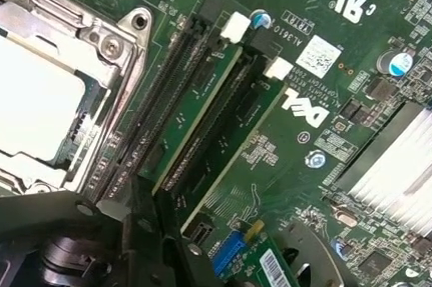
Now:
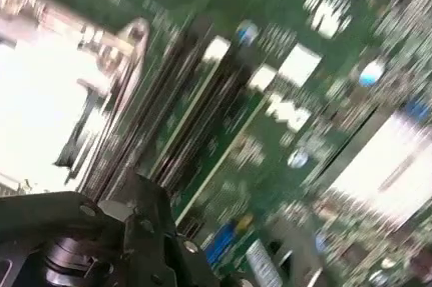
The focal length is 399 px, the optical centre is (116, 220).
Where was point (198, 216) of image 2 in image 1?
[206, 221]
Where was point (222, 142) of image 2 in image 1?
[232, 141]
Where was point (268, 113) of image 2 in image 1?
[283, 109]
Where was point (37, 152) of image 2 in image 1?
[31, 151]
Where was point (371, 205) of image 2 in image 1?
[396, 210]
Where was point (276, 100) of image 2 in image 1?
[292, 95]
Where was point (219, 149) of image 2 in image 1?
[229, 149]
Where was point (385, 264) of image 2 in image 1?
[408, 274]
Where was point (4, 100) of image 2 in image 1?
out of view
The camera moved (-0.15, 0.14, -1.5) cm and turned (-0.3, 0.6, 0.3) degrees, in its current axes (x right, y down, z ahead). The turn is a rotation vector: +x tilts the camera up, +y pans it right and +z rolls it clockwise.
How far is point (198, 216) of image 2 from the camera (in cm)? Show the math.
Match in image 1: (206, 221)
Lens distortion: small
Without the rotation = (206, 221) rotated by (0.3, -0.6, -0.3) degrees = (202, 218)
Shift in x = 202 − 198 = 4 px, too small to triangulate
Depth ≈ 20.3 cm
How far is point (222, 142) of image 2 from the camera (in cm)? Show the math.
Match in image 1: (232, 141)
Lens distortion: small
Without the rotation = (232, 141) rotated by (0.3, -0.6, -0.3) degrees = (227, 138)
Shift in x = 227 − 222 = 5 px, too small to triangulate
Depth ≈ 16.9 cm
